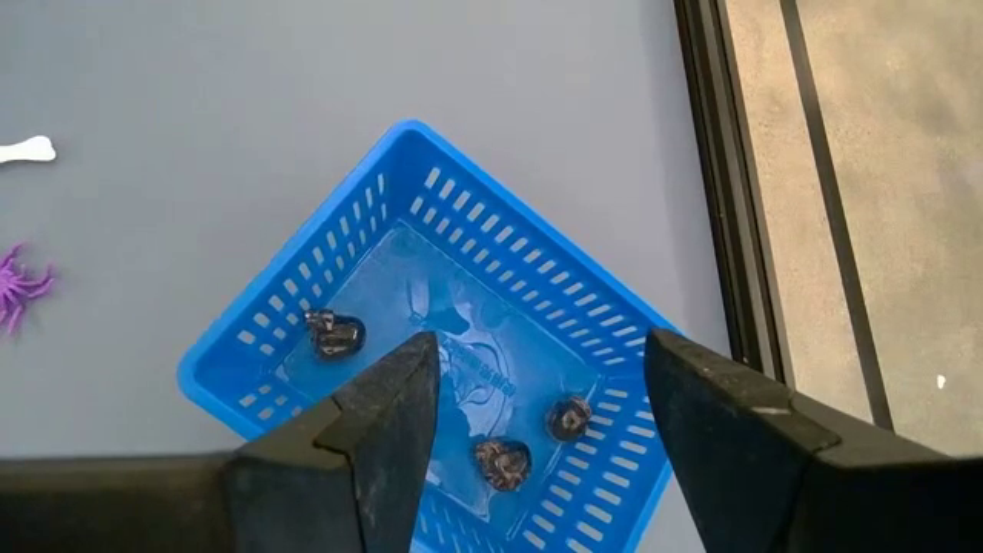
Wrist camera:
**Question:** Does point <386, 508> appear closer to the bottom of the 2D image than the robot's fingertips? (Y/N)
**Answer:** Y

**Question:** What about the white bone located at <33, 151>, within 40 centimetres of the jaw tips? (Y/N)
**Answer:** Y

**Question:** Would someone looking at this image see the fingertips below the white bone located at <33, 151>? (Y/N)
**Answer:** Y

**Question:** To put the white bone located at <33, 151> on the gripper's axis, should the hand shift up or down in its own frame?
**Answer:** up

